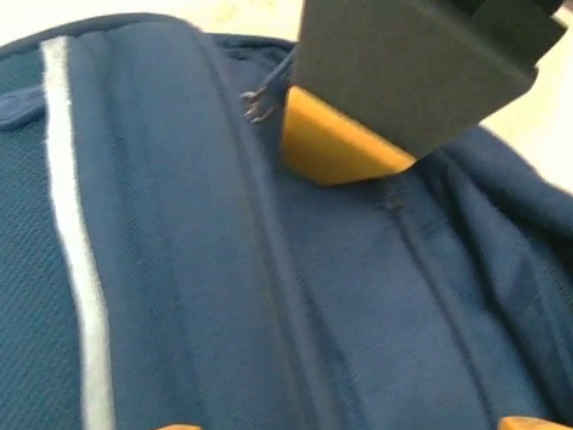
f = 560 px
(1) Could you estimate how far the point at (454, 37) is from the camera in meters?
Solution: 0.119m from the camera.
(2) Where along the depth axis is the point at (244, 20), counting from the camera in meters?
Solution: I'd say 0.362m.
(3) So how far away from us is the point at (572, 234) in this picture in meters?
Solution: Looks like 0.156m.
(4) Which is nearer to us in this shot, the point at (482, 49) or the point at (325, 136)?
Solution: I'd say the point at (482, 49).
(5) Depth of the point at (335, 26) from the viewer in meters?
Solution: Roughly 0.123m from the viewpoint.
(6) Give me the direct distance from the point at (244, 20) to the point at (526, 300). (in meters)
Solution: The distance is about 0.274m.
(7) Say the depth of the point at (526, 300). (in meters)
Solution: Somewhere near 0.150m.
